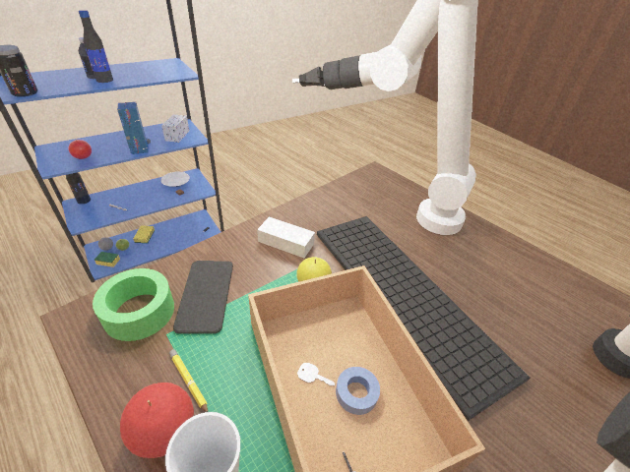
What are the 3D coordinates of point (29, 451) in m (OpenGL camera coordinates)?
(-0.961, -0.726, -1.200)

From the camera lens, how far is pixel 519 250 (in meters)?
0.78

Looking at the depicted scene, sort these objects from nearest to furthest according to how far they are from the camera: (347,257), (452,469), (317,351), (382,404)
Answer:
(452,469), (382,404), (317,351), (347,257)

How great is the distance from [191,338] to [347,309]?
263 millimetres

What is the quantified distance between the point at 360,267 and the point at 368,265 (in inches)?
3.64

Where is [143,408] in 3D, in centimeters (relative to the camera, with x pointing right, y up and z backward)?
(-19.8, -19.9, -41.2)

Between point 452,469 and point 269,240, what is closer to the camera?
point 452,469

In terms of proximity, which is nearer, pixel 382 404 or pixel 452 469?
pixel 452 469

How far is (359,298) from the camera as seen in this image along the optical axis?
639 mm

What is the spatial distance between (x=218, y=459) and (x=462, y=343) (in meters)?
0.39

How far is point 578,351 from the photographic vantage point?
1.945 ft

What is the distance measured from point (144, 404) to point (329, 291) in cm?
31.2

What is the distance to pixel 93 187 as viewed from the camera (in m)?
2.35

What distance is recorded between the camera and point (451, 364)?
54.3 cm

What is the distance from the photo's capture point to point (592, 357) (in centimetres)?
58.6

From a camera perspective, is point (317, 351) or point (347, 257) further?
point (347, 257)

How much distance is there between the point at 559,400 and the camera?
0.53 metres

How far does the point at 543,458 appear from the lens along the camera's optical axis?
467mm

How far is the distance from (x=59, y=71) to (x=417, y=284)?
63.87 inches

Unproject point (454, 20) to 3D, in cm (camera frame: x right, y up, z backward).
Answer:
(22.7, 35.2, -58.2)

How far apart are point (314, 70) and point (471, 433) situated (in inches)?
27.97

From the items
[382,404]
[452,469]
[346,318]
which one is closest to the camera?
[452,469]

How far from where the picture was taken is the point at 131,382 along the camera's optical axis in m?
0.51
